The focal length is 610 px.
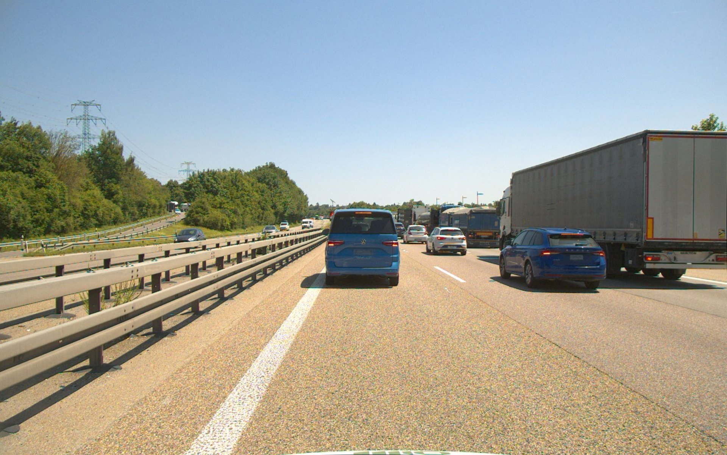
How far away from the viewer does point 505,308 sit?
457 inches

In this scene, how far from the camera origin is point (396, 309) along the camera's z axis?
1128 centimetres

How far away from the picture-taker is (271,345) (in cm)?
792

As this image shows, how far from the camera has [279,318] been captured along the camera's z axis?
10143mm

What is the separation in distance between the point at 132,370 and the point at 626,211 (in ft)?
48.3

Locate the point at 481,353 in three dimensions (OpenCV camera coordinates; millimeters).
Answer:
(1346, 1493, 7360)

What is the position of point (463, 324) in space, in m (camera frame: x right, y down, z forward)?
(1.49, 1.52, 9.70)

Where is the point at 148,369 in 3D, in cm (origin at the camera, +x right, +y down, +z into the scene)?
(-241, 151, 667)

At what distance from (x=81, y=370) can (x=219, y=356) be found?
1469 mm

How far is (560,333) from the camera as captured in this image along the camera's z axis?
890cm

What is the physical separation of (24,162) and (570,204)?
243ft

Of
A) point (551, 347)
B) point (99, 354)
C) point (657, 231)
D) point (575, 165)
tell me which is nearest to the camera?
point (99, 354)

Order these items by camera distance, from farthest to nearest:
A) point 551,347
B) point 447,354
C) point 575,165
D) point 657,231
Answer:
point 575,165, point 657,231, point 551,347, point 447,354

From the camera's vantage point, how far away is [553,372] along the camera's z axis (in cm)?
651

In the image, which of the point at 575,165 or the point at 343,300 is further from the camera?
the point at 575,165

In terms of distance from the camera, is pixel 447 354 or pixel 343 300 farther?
pixel 343 300

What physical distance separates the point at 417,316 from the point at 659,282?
10176mm

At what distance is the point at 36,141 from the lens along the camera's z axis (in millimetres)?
79771

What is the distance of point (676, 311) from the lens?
11393mm

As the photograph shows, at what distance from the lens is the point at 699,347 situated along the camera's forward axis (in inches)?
310

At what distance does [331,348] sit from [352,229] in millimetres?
6941

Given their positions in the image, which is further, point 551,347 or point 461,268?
point 461,268

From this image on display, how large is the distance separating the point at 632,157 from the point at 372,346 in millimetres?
12035
